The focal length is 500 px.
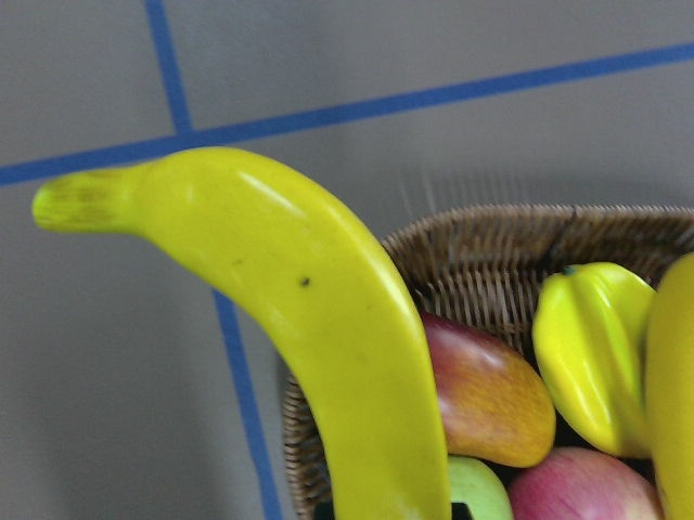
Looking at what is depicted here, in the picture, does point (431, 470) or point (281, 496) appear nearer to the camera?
point (431, 470)

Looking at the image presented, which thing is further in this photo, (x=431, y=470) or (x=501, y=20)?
(x=501, y=20)

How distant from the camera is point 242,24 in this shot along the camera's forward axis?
0.921ft

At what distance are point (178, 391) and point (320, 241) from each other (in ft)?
0.67

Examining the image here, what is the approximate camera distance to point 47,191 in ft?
0.47

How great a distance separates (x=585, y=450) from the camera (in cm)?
25.5

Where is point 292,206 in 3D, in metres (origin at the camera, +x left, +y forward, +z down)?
(0.013, 0.122, -0.013)

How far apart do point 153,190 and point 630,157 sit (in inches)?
11.43

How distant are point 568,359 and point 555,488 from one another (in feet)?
0.20

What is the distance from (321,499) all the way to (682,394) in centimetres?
17.3

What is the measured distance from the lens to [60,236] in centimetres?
27.5

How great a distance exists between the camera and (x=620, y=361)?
0.24 m

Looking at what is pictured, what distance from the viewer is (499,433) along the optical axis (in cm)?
23.3

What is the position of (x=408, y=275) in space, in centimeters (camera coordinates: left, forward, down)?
(-3.3, 27.1, 1.0)

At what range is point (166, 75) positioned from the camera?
278mm

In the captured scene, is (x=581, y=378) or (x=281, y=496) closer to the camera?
(x=581, y=378)

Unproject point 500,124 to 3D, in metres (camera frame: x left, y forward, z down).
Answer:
(-0.091, 0.299, -0.080)

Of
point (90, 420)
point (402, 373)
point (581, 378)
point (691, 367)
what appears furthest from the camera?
point (90, 420)

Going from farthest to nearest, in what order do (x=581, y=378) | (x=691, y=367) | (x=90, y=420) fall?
1. (x=90, y=420)
2. (x=581, y=378)
3. (x=691, y=367)

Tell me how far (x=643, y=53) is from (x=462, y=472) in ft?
0.89

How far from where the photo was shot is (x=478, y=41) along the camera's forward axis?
295 millimetres

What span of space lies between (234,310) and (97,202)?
157mm

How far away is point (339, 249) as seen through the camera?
0.394 feet
